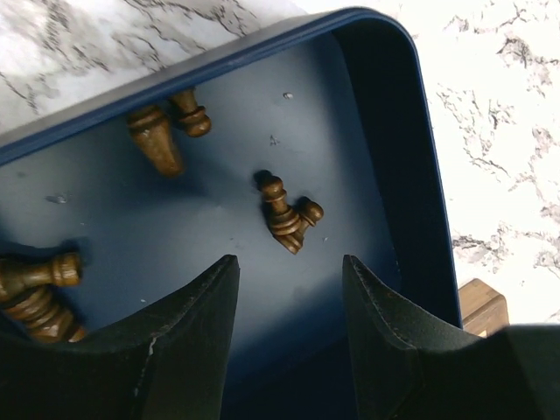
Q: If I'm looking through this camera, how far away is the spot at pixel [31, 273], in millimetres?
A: 156
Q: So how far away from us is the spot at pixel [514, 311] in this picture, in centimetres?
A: 30.4
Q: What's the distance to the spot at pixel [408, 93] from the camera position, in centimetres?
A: 13.7
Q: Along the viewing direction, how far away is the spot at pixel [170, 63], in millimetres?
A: 157
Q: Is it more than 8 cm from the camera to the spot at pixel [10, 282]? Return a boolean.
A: true
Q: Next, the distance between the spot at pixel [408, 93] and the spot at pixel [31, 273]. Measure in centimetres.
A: 16.2
